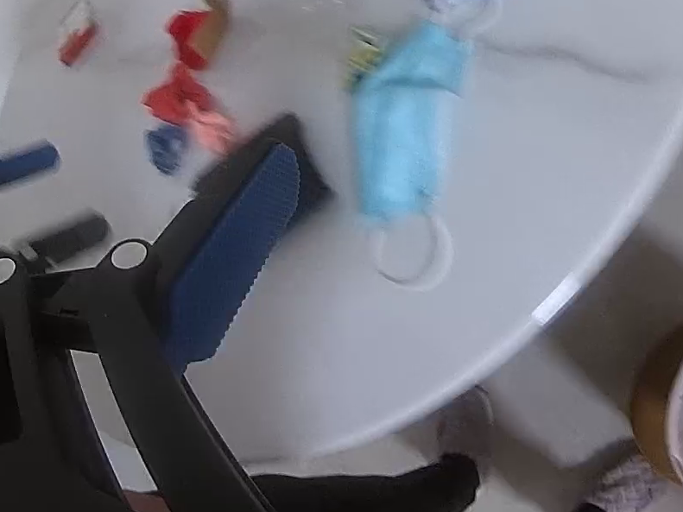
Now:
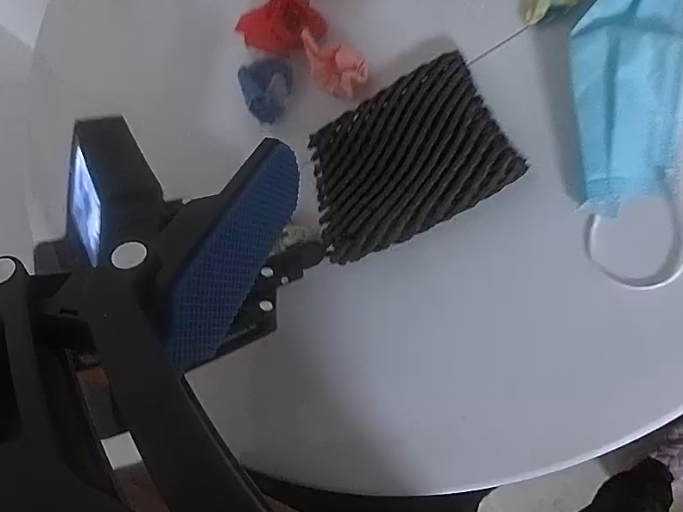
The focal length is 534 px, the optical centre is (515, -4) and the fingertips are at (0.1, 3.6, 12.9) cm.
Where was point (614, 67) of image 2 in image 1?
[384, 116]
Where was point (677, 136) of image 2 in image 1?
[435, 168]
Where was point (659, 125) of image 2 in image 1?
[420, 160]
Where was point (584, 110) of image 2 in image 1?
[364, 150]
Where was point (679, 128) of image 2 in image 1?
[437, 161]
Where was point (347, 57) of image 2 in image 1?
[220, 122]
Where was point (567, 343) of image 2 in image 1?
[356, 329]
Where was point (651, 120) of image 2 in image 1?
[414, 156]
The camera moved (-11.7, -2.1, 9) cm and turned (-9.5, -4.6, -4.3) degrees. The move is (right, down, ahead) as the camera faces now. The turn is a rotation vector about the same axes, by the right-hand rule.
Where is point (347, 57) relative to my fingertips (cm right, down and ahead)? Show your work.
In image 1: (220, 122)
Lens distortion: too large to triangulate
Depth by eye ≈ 35.4 cm
Right of the camera ≈ -11.6 cm
Down from the camera ≈ 4.2 cm
From the fingertips = (right, down, depth) − fingertips = (-11.6, 4.2, 35.4) − (0.1, 3.6, 12.9) = (-11.7, 0.6, 22.5) cm
Would the fingertips close on that exact spot? no
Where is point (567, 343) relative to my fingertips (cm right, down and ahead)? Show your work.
In image 1: (356, 329)
Lens distortion: too large to triangulate
Depth by eye ≈ 23.0 cm
Right of the camera ≈ 2.7 cm
Down from the camera ≈ 17.7 cm
From the fingertips = (right, down, depth) − fingertips = (2.7, 17.7, 23.0) − (0.1, 3.6, 12.9) = (2.6, 14.1, 10.1) cm
Would the fingertips close on that exact spot? no
